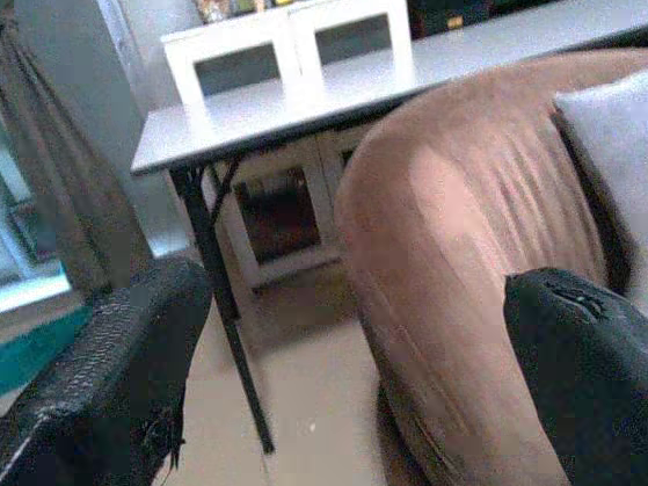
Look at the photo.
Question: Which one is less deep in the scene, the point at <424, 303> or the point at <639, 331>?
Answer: the point at <639, 331>

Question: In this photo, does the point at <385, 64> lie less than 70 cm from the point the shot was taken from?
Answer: no

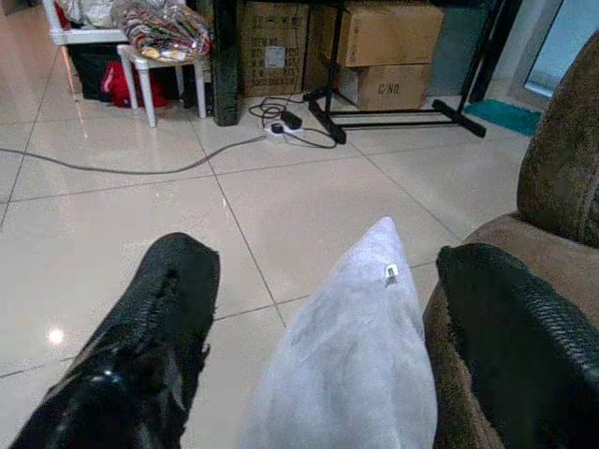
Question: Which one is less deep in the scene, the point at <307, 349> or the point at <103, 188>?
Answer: the point at <307, 349>

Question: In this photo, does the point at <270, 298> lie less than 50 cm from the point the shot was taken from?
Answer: no

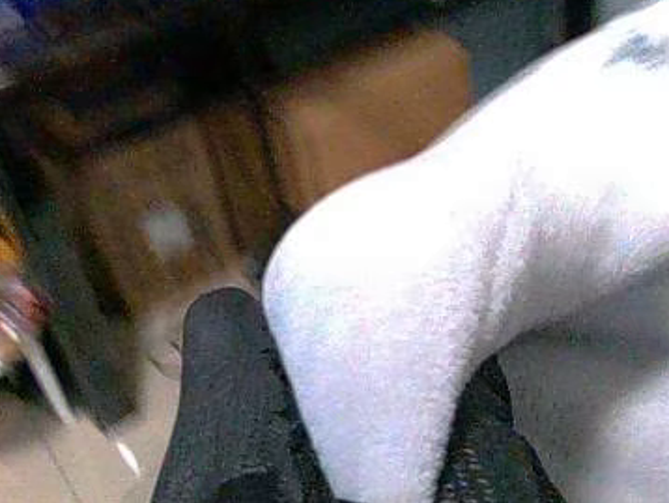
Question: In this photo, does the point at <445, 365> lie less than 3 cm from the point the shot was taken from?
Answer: no

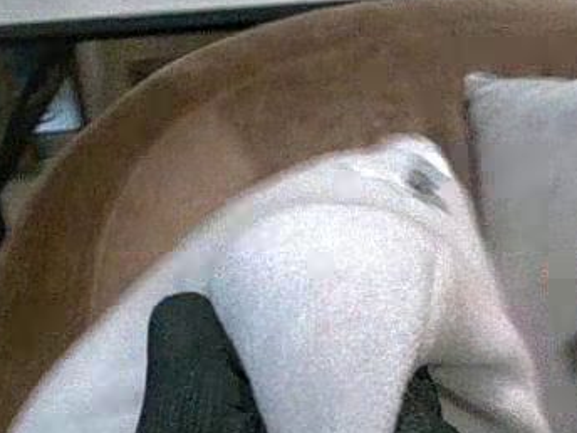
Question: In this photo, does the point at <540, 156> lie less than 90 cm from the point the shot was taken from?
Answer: yes

